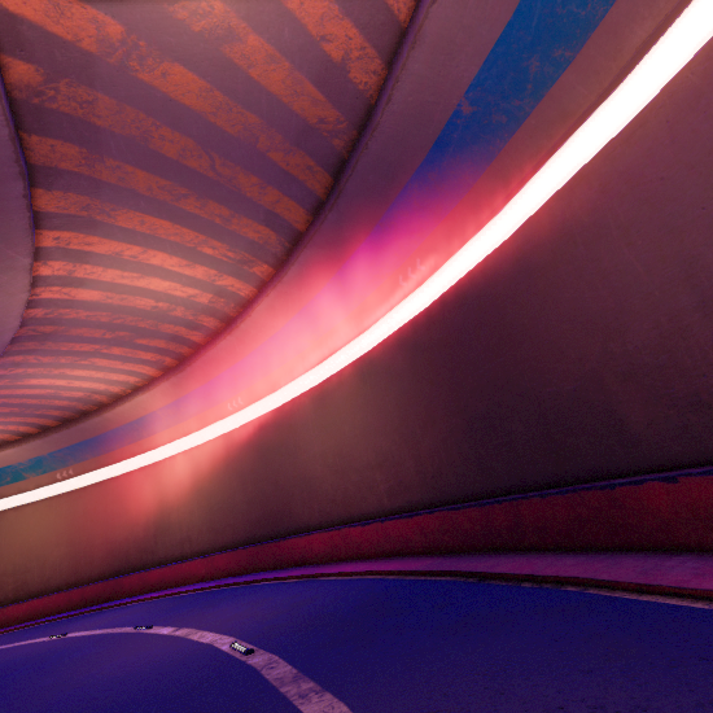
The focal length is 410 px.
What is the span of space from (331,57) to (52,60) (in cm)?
582

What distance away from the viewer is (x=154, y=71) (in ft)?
29.0

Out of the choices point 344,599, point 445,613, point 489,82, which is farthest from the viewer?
point 344,599

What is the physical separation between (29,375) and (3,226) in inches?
549

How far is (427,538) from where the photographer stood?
1398 centimetres

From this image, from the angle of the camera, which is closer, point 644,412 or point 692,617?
point 692,617

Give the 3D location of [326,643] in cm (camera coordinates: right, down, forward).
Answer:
(-60, 551, 832)

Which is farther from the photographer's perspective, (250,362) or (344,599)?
(250,362)

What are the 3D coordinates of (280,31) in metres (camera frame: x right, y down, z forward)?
(-1.67, -7.14, 8.68)

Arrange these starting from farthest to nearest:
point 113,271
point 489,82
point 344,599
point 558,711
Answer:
point 113,271
point 344,599
point 489,82
point 558,711

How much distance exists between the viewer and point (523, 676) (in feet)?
17.2

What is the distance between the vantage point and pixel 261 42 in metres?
8.81

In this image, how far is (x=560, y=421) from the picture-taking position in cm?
1028

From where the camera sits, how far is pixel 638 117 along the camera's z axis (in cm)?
771

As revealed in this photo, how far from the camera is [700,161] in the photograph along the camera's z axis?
6979mm

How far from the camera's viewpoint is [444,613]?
8228 mm

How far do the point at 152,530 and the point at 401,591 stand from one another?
22380mm

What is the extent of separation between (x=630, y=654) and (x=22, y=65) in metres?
13.7

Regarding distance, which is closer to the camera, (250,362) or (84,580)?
(250,362)

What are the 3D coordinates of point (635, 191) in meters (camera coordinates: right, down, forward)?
(5.46, -3.26, 8.02)

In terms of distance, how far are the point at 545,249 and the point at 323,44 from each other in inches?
279

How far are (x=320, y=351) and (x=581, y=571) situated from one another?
13202 mm

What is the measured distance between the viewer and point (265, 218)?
14.2 m
